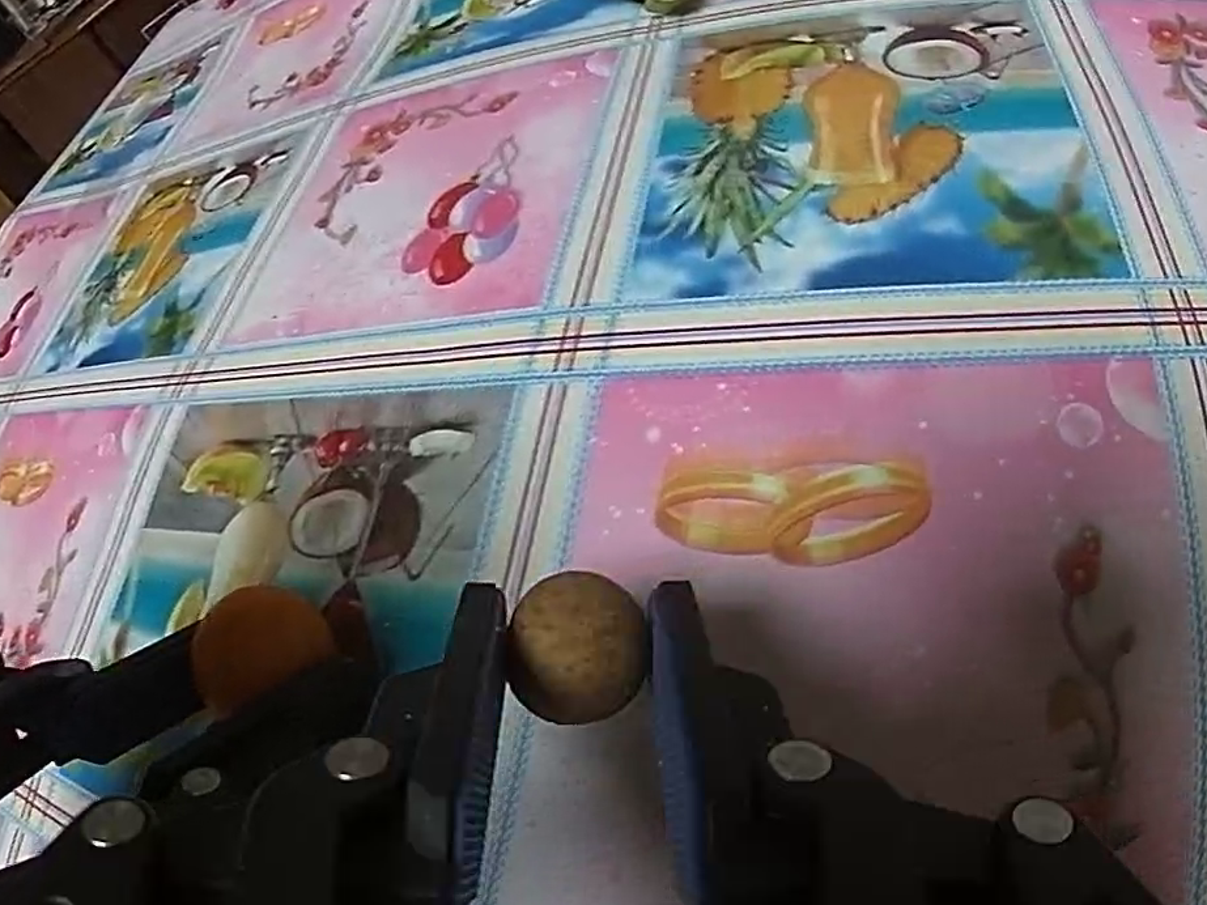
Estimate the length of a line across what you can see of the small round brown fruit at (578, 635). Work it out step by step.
Real size ~ 2.4 cm
Opposite edges: (578, 570), (578, 725)
Apparent size = 725 - 570 = 155 px
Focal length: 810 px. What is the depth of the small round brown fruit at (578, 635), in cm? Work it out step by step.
Depth = focal length * real size / apparent size = 810 * 2.4 / 155 = 12.5 cm
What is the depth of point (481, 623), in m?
0.11
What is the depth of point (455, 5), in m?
0.35
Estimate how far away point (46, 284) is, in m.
0.37
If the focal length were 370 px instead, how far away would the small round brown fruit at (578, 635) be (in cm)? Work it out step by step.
Depth = focal length * real size / apparent size = 370 * 2.4 / 155 = 5.7 cm
